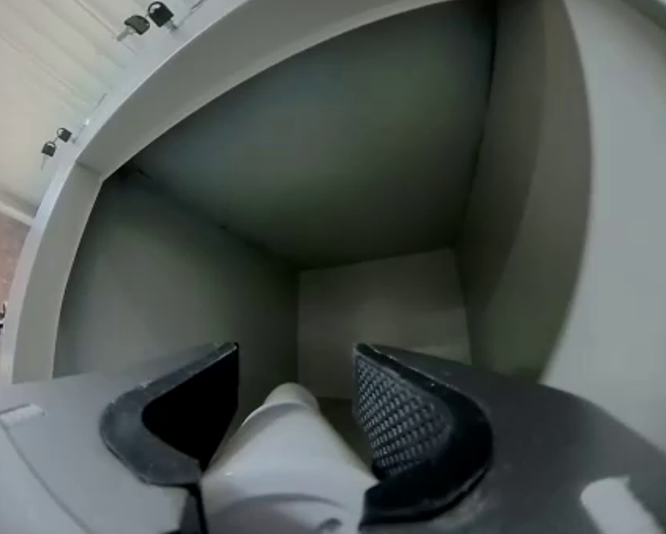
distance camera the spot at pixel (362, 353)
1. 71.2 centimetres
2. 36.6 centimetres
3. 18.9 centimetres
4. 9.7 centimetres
4

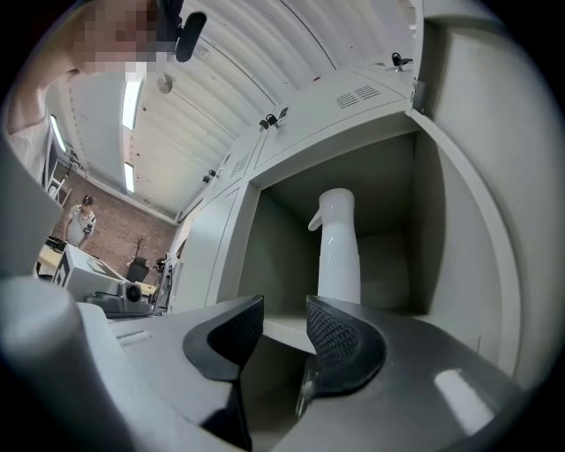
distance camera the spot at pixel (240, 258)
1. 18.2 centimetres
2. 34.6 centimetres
1

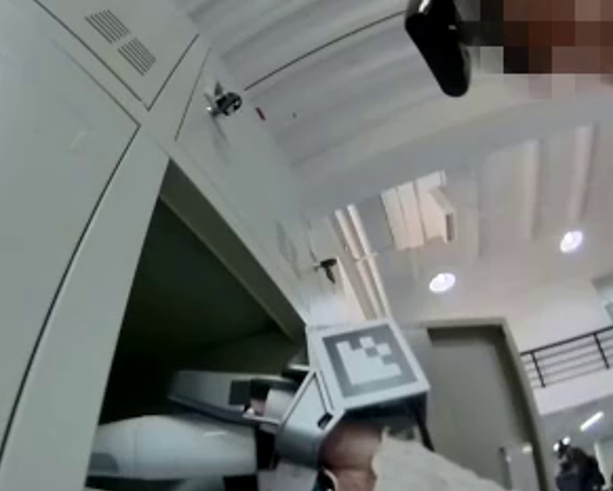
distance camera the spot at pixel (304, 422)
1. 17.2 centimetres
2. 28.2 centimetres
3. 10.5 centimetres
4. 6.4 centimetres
1

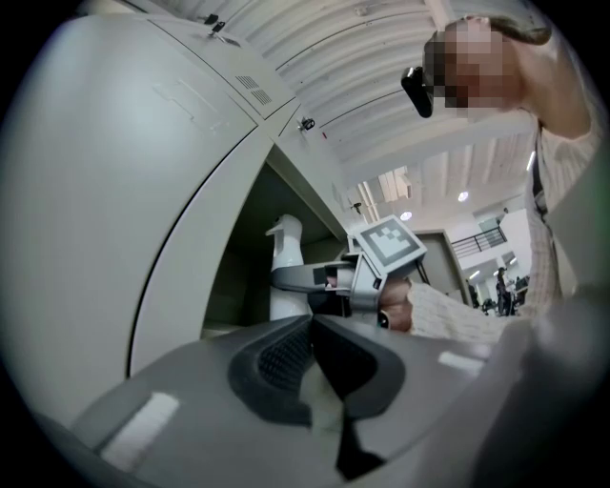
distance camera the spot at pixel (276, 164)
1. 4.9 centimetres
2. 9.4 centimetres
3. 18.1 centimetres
3

